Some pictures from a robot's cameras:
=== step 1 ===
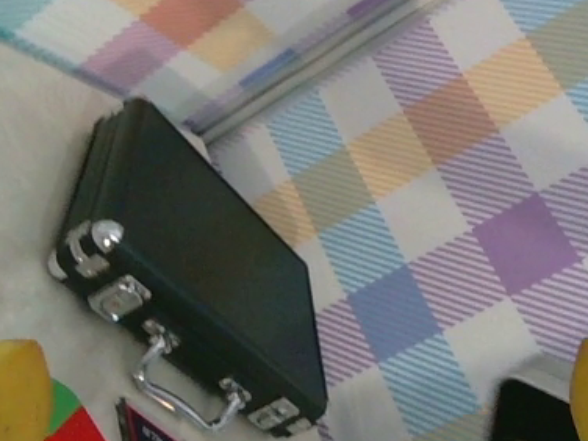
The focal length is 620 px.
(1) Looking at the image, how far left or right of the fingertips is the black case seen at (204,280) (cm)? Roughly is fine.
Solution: From here, 8 cm left.
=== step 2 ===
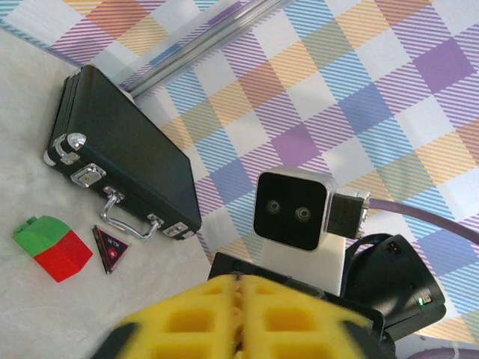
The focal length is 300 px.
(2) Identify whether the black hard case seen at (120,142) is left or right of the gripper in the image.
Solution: Left, judging by the image.
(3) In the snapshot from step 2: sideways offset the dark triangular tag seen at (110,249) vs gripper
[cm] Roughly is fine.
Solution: Around 17 cm left.
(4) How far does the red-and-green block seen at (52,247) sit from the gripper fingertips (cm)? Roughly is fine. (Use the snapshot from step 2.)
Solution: Close to 28 cm.
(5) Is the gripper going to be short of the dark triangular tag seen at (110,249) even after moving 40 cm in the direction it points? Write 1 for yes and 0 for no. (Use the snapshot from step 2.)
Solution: 0
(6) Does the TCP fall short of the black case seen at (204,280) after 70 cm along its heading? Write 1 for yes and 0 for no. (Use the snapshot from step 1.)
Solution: 0
